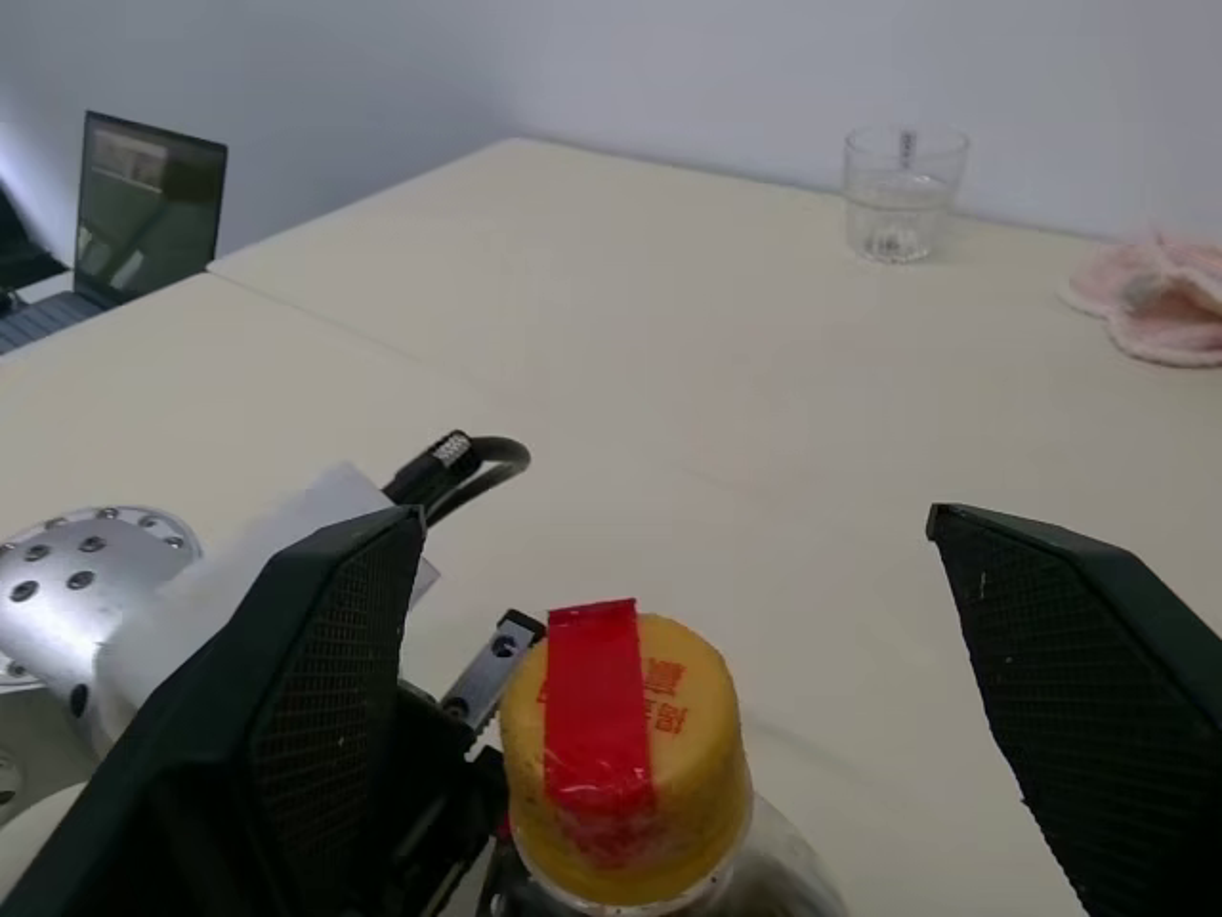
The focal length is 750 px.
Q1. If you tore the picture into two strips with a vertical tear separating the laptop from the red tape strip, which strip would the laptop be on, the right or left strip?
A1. Left.

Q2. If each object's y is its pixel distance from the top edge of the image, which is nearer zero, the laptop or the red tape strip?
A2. The laptop.

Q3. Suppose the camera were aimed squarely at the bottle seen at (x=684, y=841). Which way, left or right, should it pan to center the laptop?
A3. Left.

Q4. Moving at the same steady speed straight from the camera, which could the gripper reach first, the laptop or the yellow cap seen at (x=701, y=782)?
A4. The yellow cap.

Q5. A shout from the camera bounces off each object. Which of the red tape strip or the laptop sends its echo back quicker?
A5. The red tape strip.

